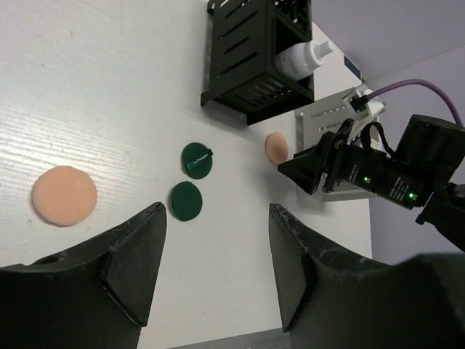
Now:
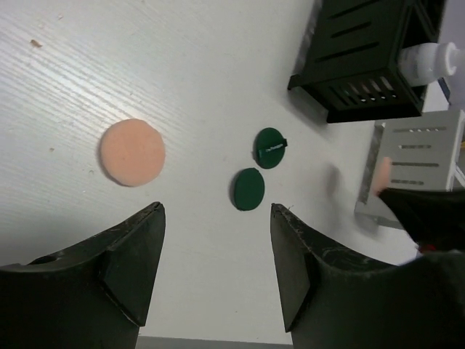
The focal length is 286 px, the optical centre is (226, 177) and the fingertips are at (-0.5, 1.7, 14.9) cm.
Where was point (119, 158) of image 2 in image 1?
[52, 203]
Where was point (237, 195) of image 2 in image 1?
[176, 209]
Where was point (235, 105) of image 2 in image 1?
[154, 131]
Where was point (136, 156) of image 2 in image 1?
[69, 198]
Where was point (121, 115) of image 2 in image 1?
[46, 166]
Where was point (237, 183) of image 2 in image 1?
[174, 198]
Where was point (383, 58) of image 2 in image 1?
[263, 64]
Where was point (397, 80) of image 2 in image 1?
[280, 79]
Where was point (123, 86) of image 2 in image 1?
[42, 141]
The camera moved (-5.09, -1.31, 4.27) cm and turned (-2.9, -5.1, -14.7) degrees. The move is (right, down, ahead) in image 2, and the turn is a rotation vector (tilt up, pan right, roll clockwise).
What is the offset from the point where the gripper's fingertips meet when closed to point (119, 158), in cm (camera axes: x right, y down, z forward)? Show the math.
In image 1: (52, 203)
Lens distortion: small, but the parallax is too slight for a reliable depth
Depth ~ 25.0 cm
Right of the camera = (x - centre x) * depth / focal length = (119 - 226) * 25.0 / 286 = -9.4 cm
Down from the camera = (y - centre y) * depth / focal length = (158 - 177) * 25.0 / 286 = -1.7 cm
Offset = (right, down, depth) - fingertips = (-9.4, -1.7, 25.0) - (-0.5, 1.7, 14.9) = (-8.9, -3.4, 10.1) cm
Between the fingers? no
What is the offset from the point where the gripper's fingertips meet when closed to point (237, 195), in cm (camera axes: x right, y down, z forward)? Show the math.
In image 1: (176, 209)
Lens distortion: small
Corrected for the turn = (176, 209) rotated by (2.9, 5.1, 14.7) degrees = (197, 184)
Shift in x = 197 - 237 = -40 px
Pixels from centre = 197 - 226 = -29 px
Depth = (focal length * move right - pixels from centre * move ahead) / shift = (286 * (-5.09) - (-29) * 4.27) / (-40) = (-1455.74 - (-123.83)) / (-40) = -1331.91 / (-40) = 33.3 cm
Right of the camera = (x - centre x) * depth / focal length = (237 - 226) * 33.3 / 286 = 1.3 cm
Down from the camera = (y - centre y) * depth / focal length = (195 - 177) * 33.3 / 286 = 2.1 cm
Offset = (right, down, depth) - fingertips = (1.3, 2.1, 33.3) - (-0.5, 1.7, 14.9) = (1.8, 0.4, 18.4) cm
Between the fingers? no
